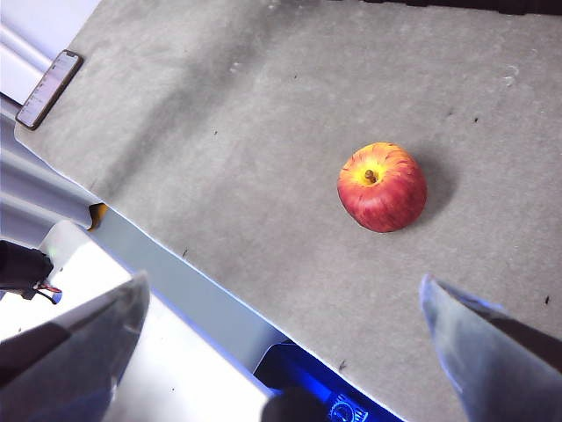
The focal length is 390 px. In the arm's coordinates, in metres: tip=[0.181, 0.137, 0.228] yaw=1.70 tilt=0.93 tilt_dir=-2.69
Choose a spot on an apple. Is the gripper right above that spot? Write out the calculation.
Apple: at (382, 187)
Spot straight below the gripper: (395, 366)
Gap right in the image ~ 0.016 m (measured parallel to the ground, though from here the point appears left of the landing spot)
Gap up in the image ~ 0.121 m
Image right, in the arm's axes = (cos(yaw), sin(yaw)) = (cos(1.70), sin(1.70)) = (-0.129, 0.992)
Image up, in the arm's axes = (-sin(yaw), cos(yaw)) = (-0.992, -0.129)
Move = gap right * image right + gap up * image up = 0.016 * (-0.129, 0.992) + 0.121 * (-0.992, -0.129) = (-0.122, 0.000) m
Target = tip + move = (0.181, 0.137) + (-0.122, 0.000) = (0.059, 0.137) m
Length of the move = sqrt((-0.122)**2 + 0.000**2) = 0.122 m
Lined up (within 0.02 m)? 0.122 >= 0.02, so no
